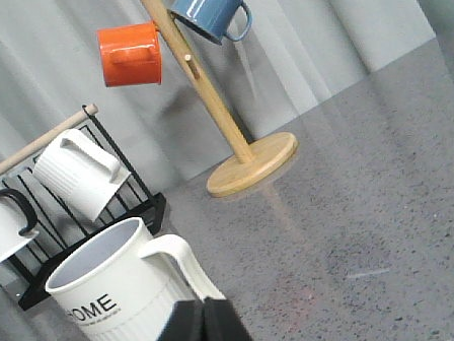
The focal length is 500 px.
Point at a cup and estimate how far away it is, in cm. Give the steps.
Position in the image: (118, 285)
Opposite edges: (82, 329), (186, 243)
Apparent size = sqrt((186 - 82)**2 + (329 - 243)**2) = 135 px
Actual size ~ 9.3 cm
Depth = focal length * actual size / apparent size = 500 * 9.3 / 135 = 34.4 cm
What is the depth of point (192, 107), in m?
0.751
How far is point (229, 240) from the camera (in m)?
0.497
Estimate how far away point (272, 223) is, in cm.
47.5
